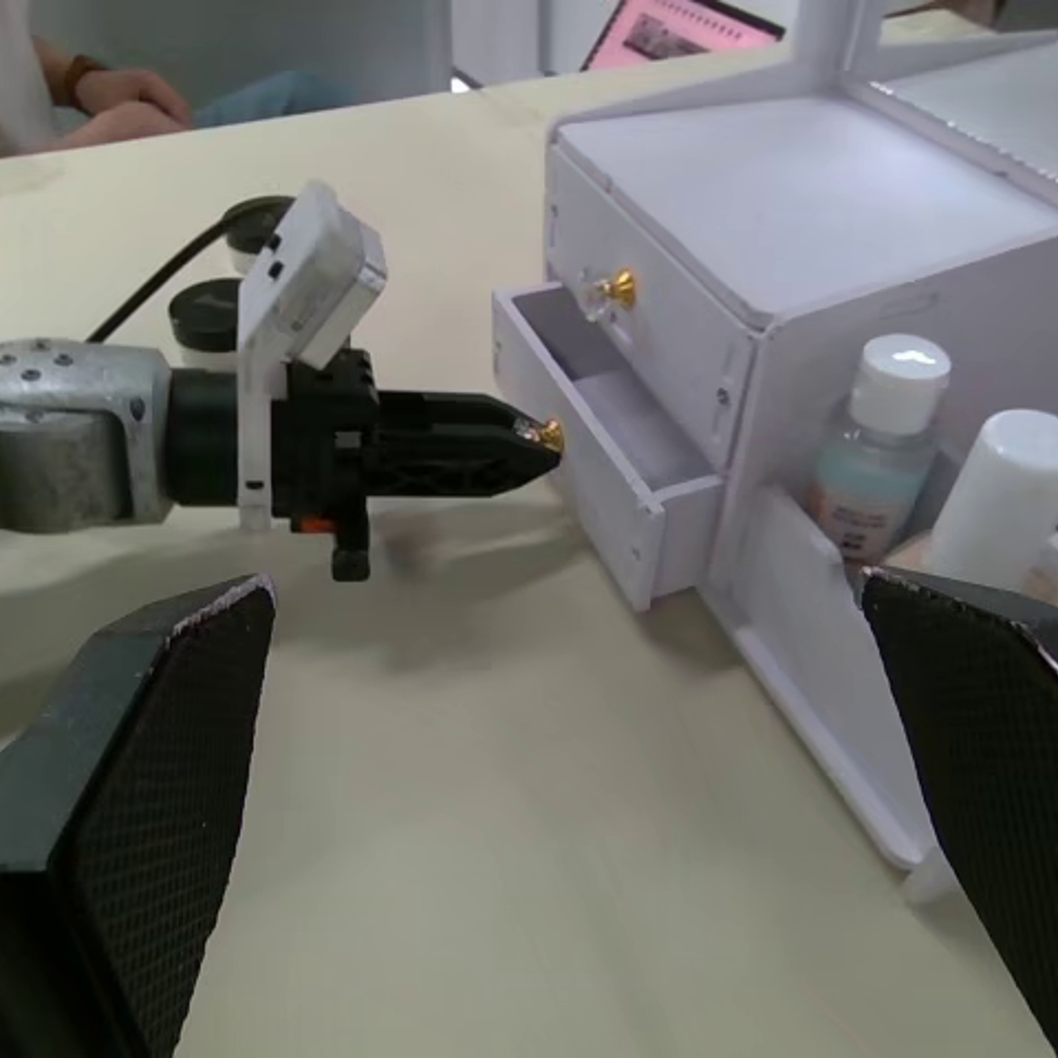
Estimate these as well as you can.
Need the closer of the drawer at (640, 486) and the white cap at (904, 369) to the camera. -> the white cap
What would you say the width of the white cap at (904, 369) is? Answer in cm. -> 2.2cm
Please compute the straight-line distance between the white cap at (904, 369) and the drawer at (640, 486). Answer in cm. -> 9.0cm
